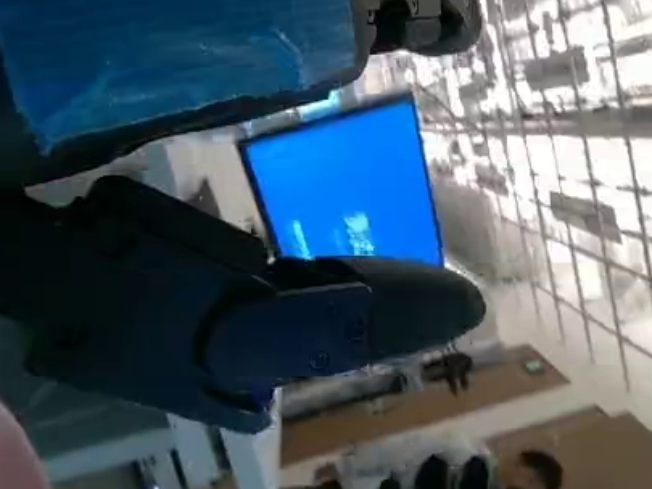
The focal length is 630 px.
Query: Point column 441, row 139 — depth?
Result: 213.7 in
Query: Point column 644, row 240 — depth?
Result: 145.2 in
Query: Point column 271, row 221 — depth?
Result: 47.4 in
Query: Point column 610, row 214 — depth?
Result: 157.0 in
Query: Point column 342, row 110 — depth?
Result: 45.8 in
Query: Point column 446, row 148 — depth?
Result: 214.4 in
